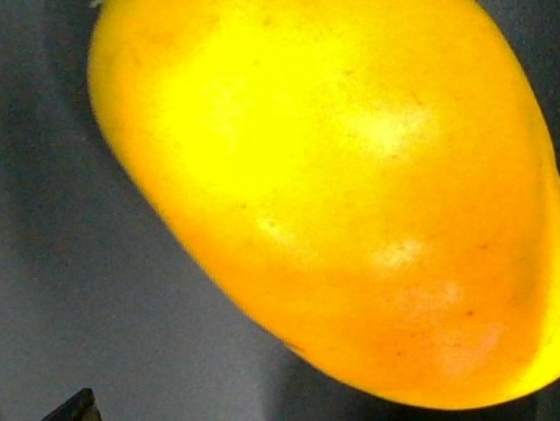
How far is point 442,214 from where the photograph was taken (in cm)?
8.9

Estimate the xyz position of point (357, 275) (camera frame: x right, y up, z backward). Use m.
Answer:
(0.012, -0.010, -0.091)

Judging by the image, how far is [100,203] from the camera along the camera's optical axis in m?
0.134

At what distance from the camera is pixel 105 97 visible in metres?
0.087

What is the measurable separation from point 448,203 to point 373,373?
0.035 meters

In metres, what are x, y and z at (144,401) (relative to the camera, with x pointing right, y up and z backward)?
(-0.034, -0.048, -0.154)

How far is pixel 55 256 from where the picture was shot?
0.445ft

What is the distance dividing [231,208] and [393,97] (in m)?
0.026

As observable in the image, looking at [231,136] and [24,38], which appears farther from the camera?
[24,38]

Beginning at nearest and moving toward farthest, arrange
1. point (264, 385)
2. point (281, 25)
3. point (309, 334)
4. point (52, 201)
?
point (281, 25)
point (309, 334)
point (52, 201)
point (264, 385)

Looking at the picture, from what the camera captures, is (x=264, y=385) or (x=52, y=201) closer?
(x=52, y=201)

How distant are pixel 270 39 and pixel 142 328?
0.292 ft

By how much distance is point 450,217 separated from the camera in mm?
89

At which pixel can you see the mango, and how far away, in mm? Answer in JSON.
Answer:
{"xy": [339, 148], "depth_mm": 83}

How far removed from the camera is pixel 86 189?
5.20 inches

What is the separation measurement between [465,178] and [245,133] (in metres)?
0.032

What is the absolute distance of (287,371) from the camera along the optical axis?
6.33 inches

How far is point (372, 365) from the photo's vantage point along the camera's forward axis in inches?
4.08
